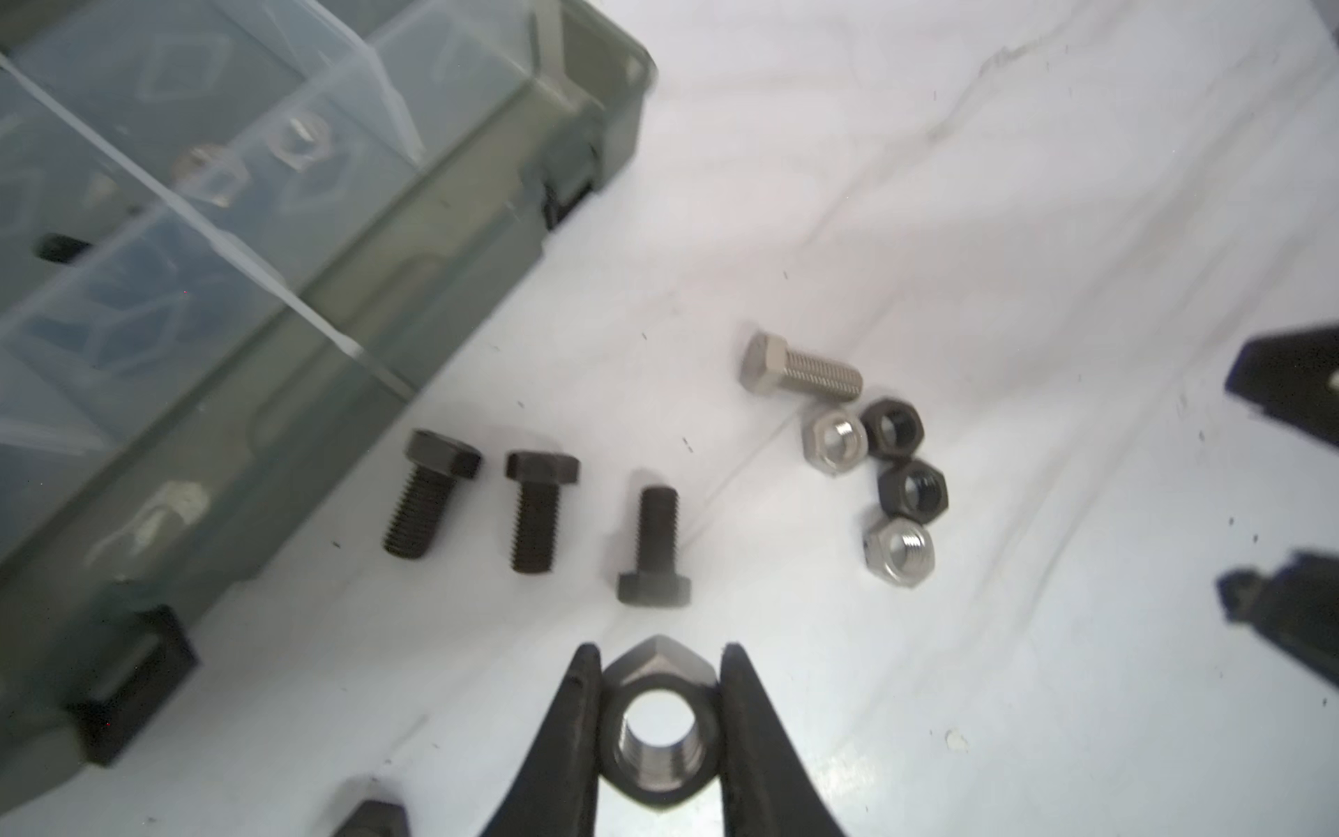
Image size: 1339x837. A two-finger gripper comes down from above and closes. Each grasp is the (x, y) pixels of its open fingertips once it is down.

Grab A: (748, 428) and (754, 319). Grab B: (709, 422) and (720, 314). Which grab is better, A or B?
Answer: A

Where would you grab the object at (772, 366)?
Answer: [[720, 366], [794, 380]]

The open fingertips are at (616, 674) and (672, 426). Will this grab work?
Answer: Yes

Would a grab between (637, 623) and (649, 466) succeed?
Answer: Yes

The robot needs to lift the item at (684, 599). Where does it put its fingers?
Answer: [[590, 541], [709, 543]]

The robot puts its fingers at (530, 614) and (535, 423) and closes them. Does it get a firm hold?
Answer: Yes

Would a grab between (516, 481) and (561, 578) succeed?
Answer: No

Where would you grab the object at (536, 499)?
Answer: [[481, 538], [610, 463]]

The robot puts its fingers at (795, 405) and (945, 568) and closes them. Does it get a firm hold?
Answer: Yes

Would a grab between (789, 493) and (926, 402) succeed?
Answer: Yes

